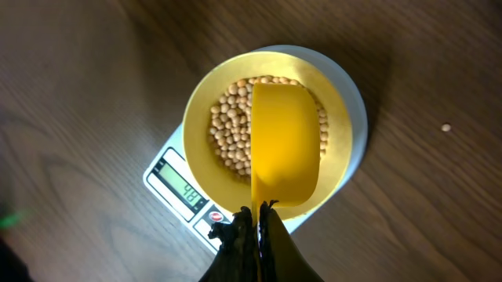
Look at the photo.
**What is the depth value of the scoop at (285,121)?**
about 111 mm

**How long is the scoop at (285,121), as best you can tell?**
about 57 mm

